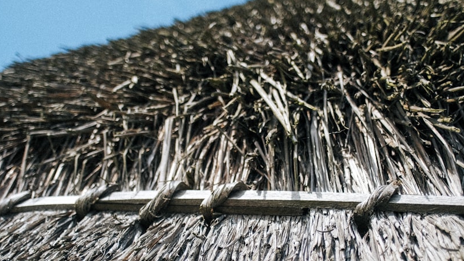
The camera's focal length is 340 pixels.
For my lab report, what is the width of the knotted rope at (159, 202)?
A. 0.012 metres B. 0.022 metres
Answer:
B
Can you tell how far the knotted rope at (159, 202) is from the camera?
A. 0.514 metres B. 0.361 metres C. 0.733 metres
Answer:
A
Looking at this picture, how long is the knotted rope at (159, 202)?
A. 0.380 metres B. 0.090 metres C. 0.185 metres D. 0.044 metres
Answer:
B
